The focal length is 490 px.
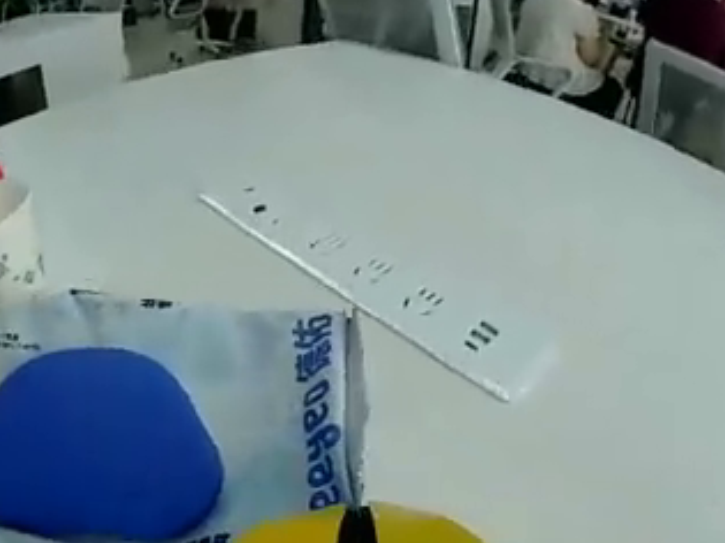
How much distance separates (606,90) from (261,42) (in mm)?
2817

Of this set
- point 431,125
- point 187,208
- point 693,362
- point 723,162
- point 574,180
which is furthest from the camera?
point 723,162

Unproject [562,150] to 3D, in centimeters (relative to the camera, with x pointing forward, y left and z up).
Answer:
(54.9, -24.5, 14.8)

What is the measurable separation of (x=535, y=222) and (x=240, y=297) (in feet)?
0.834

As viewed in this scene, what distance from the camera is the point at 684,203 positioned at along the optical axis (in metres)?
0.477

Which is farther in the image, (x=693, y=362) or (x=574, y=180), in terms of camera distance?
(x=574, y=180)

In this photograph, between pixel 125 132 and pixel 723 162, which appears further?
pixel 723 162

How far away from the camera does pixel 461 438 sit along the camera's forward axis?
226 mm

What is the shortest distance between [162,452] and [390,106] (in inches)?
21.59

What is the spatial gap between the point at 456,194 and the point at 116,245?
28.9 centimetres

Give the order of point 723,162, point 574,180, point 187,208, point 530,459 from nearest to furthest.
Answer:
point 530,459 < point 187,208 < point 574,180 < point 723,162

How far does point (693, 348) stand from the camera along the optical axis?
0.931ft

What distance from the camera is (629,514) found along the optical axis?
18.9 cm

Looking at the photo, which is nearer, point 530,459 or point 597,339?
point 530,459

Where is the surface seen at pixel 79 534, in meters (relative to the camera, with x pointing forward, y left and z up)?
(0.145, 0.109, -0.101)

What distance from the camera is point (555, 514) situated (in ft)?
0.629

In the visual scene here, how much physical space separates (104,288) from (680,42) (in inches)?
93.93

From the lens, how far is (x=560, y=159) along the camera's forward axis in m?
0.524

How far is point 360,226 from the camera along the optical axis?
373 mm

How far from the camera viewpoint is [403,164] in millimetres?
470

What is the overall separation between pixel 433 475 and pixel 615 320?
180mm

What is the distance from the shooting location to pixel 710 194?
51.2 cm

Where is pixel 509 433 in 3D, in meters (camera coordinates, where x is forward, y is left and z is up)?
(0.229, -0.075, -0.081)
